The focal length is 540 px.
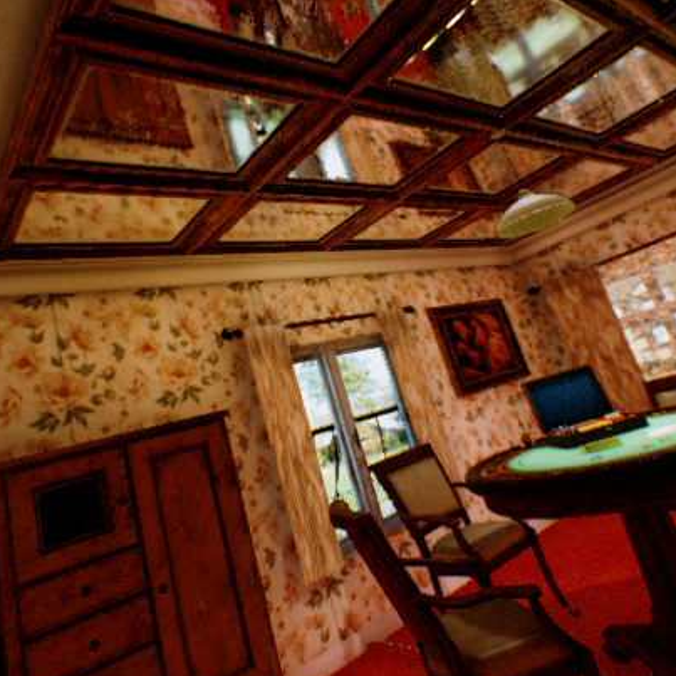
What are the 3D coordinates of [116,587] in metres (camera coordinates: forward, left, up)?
(2.77, 1.10, -1.20)

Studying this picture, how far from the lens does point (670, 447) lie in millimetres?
2535

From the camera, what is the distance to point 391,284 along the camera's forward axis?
5779 mm

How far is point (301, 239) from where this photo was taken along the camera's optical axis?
459 cm

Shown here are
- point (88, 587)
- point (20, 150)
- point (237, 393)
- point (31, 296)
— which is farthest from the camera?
point (237, 393)

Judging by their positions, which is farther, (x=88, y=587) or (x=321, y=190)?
(x=321, y=190)

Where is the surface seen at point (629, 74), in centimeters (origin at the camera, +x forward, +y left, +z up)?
(337, -187, 170)

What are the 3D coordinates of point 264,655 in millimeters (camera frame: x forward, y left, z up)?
(3150, 414, -1679)

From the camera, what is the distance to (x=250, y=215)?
3.78 m

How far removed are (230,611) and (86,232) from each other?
2.37 m

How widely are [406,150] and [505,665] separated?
2764 mm

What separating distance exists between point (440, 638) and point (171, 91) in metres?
2.47

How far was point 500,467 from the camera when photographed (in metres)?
3.26

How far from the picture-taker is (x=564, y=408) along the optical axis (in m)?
3.62

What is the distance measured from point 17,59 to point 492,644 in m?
2.90

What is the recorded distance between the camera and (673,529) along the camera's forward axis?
9.79 feet

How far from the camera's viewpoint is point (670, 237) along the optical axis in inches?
233

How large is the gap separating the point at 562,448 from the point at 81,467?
8.67 feet

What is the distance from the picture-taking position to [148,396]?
3.81 meters

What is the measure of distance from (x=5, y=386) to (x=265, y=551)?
6.90 feet

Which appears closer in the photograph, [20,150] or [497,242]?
[20,150]

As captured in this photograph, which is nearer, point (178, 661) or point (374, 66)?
point (374, 66)

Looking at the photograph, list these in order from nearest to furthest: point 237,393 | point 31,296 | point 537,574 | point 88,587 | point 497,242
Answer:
1. point 88,587
2. point 31,296
3. point 237,393
4. point 537,574
5. point 497,242
